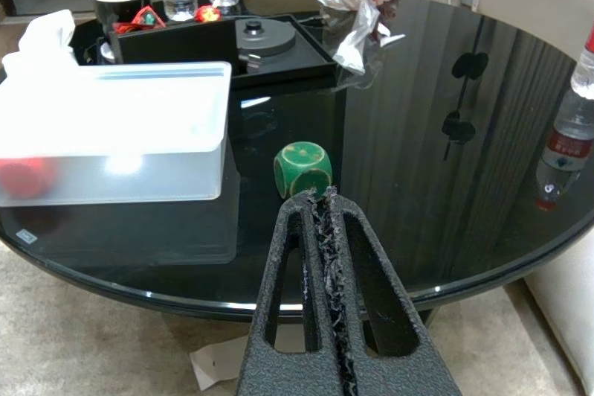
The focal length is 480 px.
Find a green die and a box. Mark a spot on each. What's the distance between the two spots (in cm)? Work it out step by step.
Green die: pixel (302, 161), depth ≈ 47.0 cm
Box: pixel (51, 142), depth ≈ 45.3 cm
Difference across the image ≈ 24.0 cm
Depth difference = 47.0 - 45.3 = 1.7 cm
Total distance = √(difference across the image² + depth difference²) = √(24.0² + 1.7²) = 24.1 cm
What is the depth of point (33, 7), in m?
2.236
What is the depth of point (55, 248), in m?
0.453
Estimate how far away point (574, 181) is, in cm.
52.9
